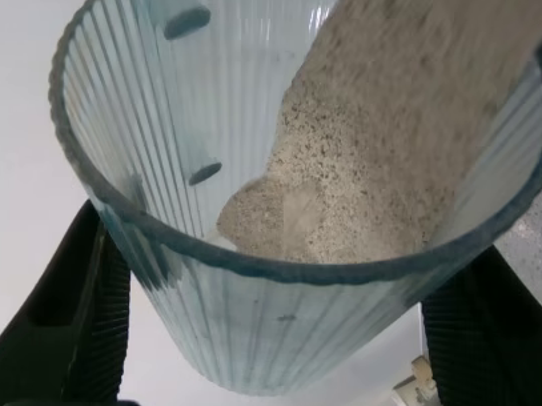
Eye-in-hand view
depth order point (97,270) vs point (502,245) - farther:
point (502,245)
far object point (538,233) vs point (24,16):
point (538,233)
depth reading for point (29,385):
6 centimeters
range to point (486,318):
8 centimeters
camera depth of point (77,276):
8 centimeters
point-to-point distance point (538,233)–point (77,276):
37 centimeters
